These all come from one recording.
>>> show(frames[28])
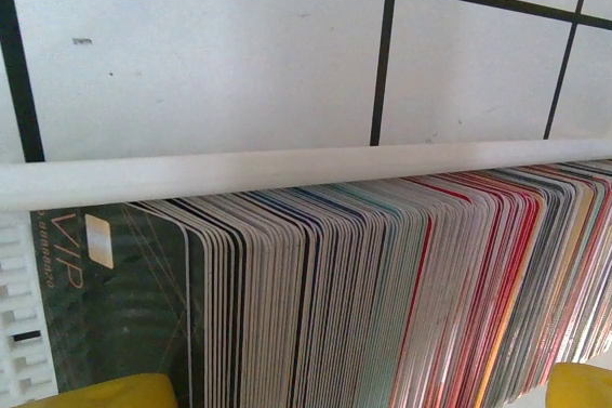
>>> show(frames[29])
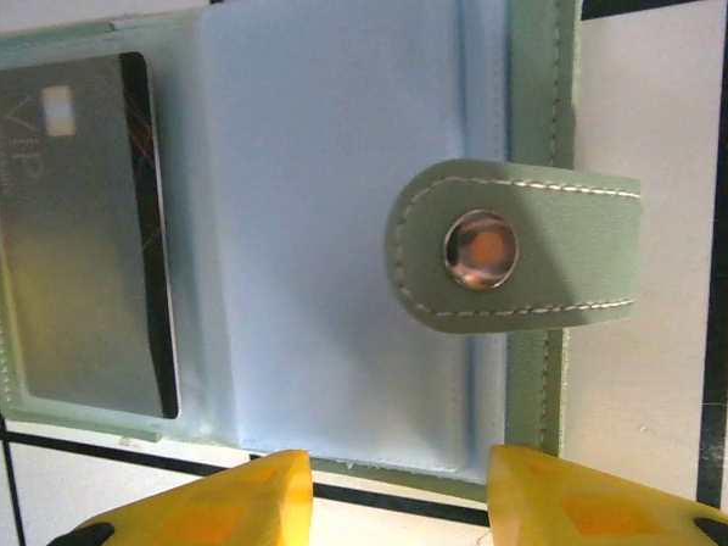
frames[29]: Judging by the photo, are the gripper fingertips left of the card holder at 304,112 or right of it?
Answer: right
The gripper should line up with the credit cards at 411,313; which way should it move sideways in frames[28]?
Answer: right
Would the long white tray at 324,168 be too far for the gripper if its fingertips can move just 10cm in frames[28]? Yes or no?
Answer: no
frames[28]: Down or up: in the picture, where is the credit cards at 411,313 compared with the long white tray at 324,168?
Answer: down
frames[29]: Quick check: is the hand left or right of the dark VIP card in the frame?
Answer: right
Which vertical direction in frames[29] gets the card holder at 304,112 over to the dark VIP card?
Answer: down
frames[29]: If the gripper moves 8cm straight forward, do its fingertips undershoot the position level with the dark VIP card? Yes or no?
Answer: no
